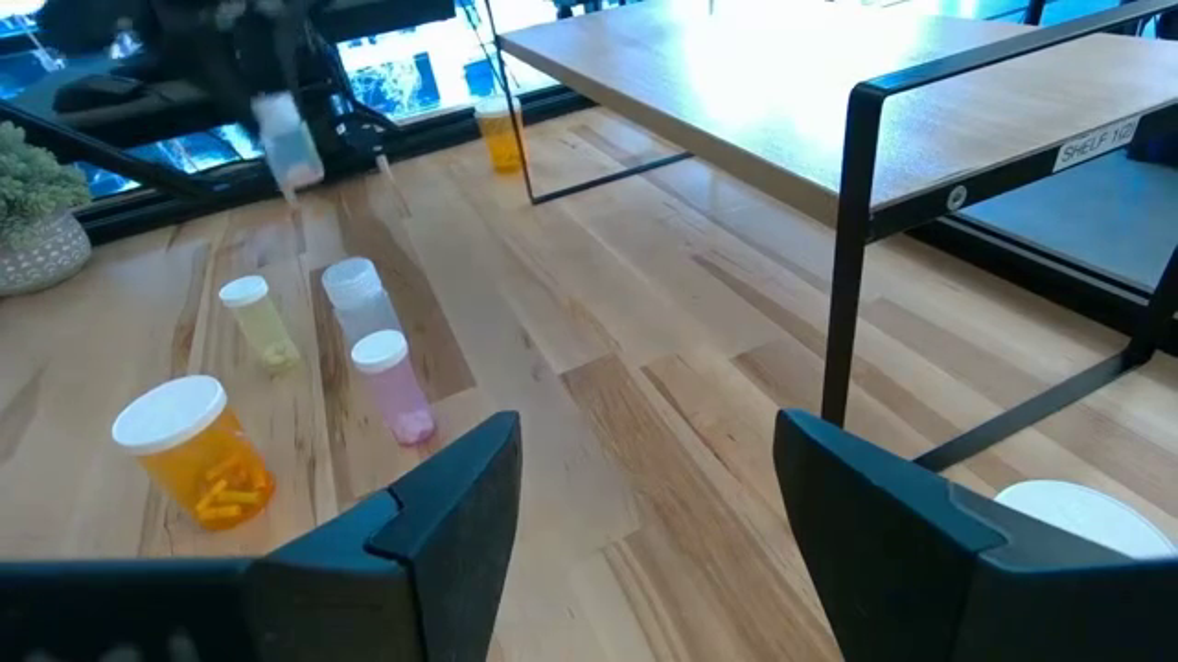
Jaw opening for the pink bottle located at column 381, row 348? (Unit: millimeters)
23 mm.
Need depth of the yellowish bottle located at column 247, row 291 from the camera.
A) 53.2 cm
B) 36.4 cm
B)
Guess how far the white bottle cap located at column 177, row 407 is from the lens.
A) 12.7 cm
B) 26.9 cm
B)
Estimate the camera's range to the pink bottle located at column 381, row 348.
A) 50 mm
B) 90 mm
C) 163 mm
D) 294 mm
D)
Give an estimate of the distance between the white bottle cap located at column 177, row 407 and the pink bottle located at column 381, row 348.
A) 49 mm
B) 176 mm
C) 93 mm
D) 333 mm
C)
